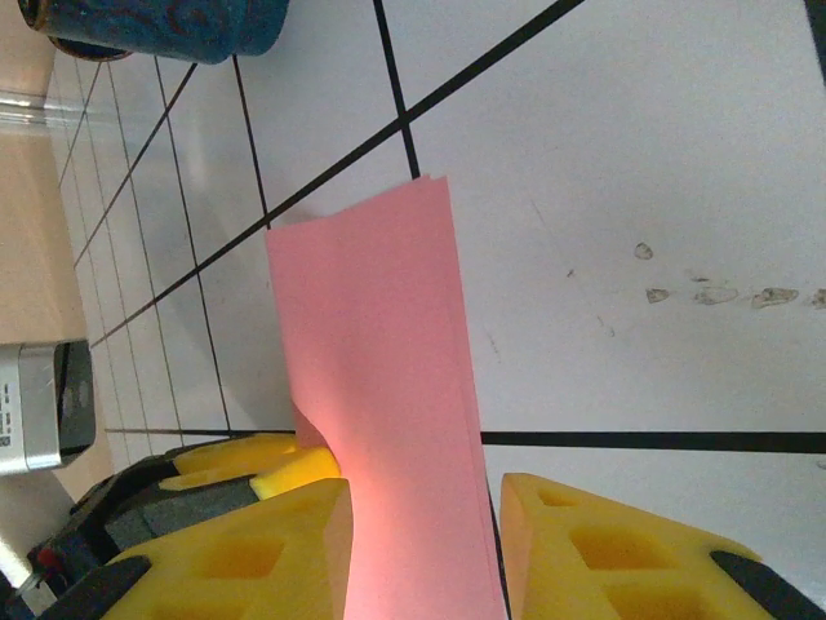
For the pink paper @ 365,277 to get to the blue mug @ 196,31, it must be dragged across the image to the left.
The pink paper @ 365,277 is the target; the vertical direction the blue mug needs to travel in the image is down.
